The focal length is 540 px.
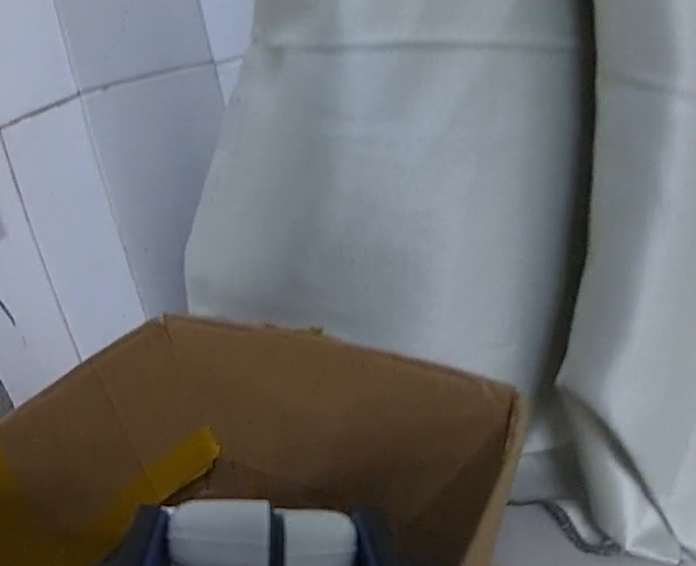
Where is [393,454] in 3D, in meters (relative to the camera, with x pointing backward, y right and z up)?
(-0.290, 0.027, -0.094)

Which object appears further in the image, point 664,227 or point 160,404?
point 160,404

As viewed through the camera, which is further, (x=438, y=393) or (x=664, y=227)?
(x=438, y=393)

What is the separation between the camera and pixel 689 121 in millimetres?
176

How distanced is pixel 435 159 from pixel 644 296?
11.2cm

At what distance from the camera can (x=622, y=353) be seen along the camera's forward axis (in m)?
0.236

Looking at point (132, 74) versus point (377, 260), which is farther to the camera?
point (132, 74)

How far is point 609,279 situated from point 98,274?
1.059 ft

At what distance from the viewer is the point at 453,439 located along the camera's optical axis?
0.263 m

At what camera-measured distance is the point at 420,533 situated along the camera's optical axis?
1.001 feet

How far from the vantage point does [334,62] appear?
0.198 metres

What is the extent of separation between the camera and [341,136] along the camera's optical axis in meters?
0.220

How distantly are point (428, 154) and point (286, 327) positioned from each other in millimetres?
136

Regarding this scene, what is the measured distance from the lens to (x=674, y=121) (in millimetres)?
178

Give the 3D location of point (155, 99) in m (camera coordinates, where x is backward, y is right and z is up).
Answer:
(-0.337, -0.124, 0.130)

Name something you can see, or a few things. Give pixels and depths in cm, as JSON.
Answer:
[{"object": "white capsule-shaped case", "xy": [258, 546], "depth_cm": 9.8}, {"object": "white curtain", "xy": [610, 180], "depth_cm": 20.4}]

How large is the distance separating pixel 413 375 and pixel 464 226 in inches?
3.07

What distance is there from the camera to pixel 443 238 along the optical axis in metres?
0.238
